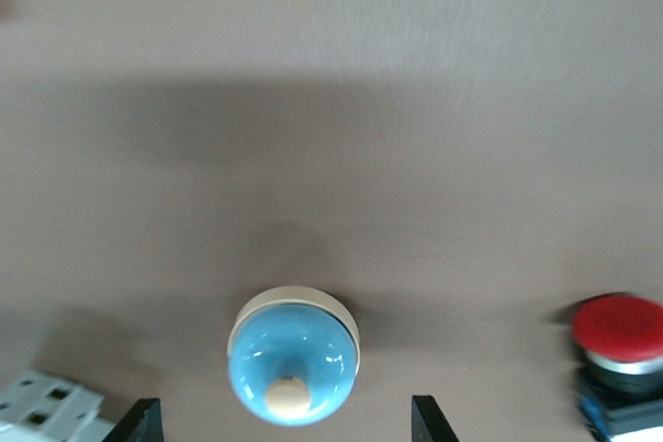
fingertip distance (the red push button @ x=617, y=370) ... 5 inches
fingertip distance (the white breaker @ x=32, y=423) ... 5 inches
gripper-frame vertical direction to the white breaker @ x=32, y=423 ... down
